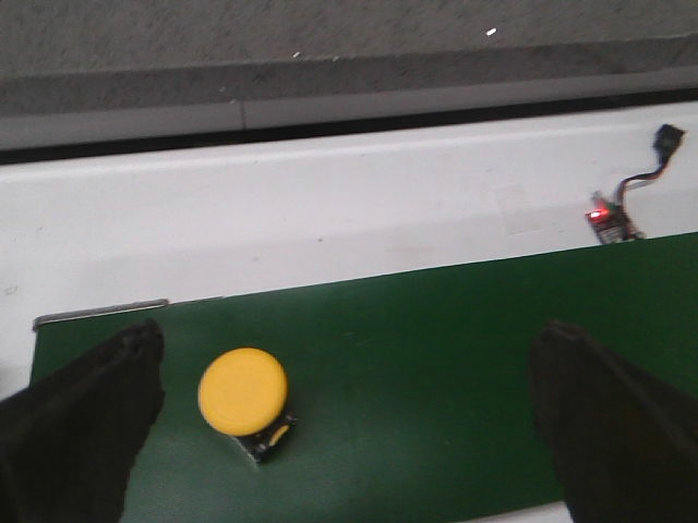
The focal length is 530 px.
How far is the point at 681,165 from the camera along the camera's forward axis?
19.71 inches

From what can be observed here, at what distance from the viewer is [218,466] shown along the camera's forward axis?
0.286 m

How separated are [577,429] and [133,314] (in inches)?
11.19

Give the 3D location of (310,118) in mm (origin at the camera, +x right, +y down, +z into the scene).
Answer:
(-36, -107, 481)

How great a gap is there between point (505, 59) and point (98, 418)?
427 millimetres

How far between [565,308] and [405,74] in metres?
0.220

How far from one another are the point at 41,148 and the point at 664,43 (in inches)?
20.93

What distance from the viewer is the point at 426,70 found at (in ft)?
1.427

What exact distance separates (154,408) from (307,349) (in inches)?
8.55

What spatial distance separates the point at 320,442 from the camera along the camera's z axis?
0.296 meters

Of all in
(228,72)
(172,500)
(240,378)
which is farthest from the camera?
(228,72)

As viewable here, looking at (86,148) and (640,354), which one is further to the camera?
(86,148)

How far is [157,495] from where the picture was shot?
279mm

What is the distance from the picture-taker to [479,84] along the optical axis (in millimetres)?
460

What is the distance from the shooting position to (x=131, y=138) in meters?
0.467

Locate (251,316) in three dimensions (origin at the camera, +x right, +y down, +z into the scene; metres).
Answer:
(-0.060, 0.048, 0.328)

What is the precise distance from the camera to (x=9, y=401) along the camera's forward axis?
75mm

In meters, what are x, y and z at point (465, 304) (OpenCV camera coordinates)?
(0.073, 0.043, 0.341)

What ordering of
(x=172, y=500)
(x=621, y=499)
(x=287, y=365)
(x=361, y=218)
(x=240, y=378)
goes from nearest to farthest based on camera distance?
(x=621, y=499)
(x=240, y=378)
(x=172, y=500)
(x=287, y=365)
(x=361, y=218)

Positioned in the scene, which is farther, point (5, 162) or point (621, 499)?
point (5, 162)

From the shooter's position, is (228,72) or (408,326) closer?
(408,326)

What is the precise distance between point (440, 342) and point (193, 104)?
0.875ft

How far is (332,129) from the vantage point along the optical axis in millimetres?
498
